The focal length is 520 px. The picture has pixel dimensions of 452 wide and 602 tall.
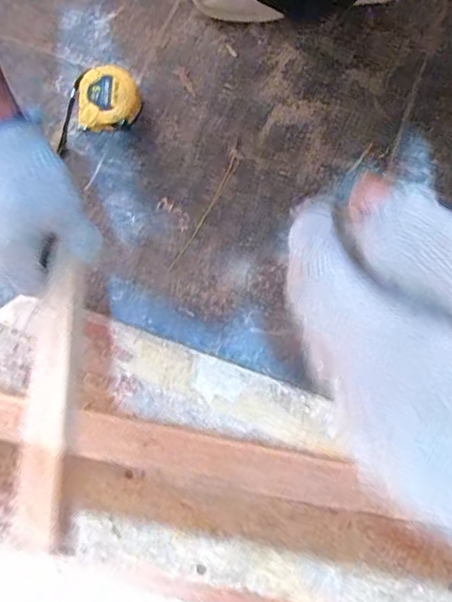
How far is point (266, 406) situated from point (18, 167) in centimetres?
31.3

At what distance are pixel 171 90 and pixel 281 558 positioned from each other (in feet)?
1.60

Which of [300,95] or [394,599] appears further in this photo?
[300,95]

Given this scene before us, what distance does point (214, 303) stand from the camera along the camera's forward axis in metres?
0.55

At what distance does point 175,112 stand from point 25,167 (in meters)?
0.24

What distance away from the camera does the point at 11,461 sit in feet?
1.75

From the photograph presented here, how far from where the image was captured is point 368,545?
0.51 meters

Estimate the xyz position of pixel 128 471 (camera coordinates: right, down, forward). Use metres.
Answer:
(-0.090, 0.153, 0.517)

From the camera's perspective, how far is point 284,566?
516 millimetres

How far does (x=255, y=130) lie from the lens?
0.56 m

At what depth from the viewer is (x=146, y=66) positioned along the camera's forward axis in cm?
57.1

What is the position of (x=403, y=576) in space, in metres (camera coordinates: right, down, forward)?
(0.161, 0.241, 0.511)

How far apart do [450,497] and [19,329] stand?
47.1 cm

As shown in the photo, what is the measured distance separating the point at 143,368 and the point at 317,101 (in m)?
0.35

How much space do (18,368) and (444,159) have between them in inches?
19.69

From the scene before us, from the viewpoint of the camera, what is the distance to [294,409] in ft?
1.70

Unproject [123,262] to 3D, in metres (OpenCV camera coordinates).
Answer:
(-0.109, -0.045, 0.558)

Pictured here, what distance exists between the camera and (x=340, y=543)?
514 mm

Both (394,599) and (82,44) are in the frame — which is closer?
(394,599)

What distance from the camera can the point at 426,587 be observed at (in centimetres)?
50.8
